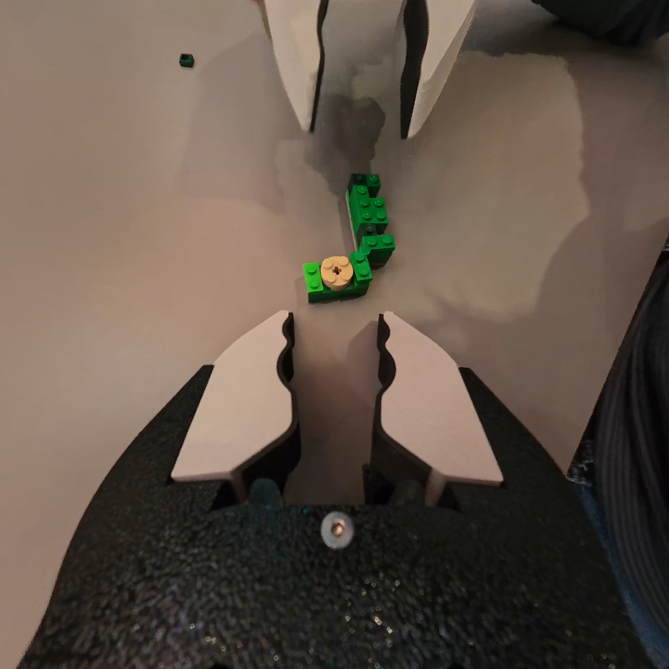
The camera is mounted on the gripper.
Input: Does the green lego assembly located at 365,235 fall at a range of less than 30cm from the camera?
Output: Yes.
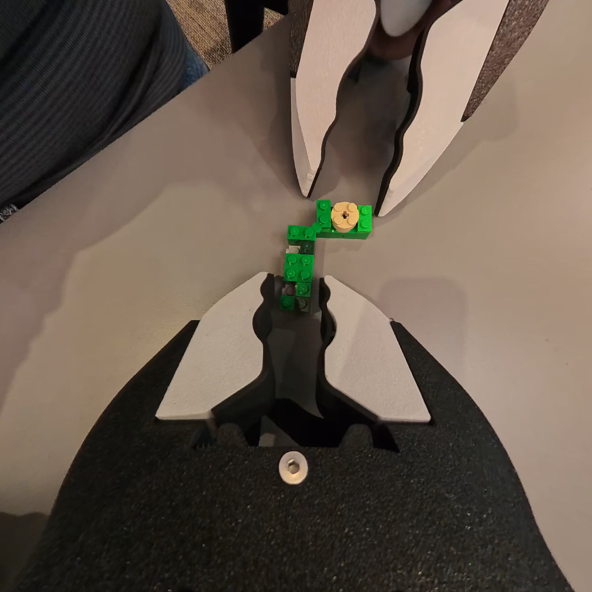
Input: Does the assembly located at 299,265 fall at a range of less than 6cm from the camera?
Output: No.
